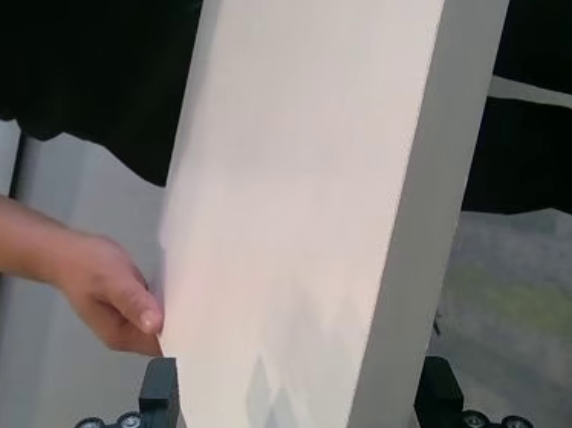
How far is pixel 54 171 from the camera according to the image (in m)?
1.25

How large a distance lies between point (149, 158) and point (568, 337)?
2.763 feet

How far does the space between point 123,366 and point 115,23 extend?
99.9 centimetres

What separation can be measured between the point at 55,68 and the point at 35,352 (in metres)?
0.94

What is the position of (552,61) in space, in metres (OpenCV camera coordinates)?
(0.320, -0.183, 0.735)

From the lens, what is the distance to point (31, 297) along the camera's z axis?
125.9 cm

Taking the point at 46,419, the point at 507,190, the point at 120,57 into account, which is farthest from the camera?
the point at 46,419

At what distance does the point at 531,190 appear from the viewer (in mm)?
812

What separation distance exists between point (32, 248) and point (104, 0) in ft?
0.72

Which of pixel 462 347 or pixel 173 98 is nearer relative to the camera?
pixel 173 98

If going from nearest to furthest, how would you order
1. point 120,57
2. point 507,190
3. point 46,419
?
point 120,57
point 507,190
point 46,419

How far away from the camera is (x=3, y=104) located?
0.53m

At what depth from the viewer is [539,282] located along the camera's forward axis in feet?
3.83

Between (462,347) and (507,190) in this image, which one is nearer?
(507,190)

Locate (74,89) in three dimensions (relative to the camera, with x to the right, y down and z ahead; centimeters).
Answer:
(-18.9, -11.1, 52.7)

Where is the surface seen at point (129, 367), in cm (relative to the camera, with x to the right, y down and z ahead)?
(-35.7, 35.0, 134.4)

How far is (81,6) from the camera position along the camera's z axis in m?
0.49

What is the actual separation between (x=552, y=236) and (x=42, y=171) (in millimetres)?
1030

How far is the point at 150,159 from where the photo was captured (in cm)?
60.1

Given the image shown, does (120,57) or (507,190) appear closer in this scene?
(120,57)

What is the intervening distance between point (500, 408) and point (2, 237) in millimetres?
1065

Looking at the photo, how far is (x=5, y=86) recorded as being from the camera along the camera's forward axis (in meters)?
0.51

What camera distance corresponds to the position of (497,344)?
1238 millimetres
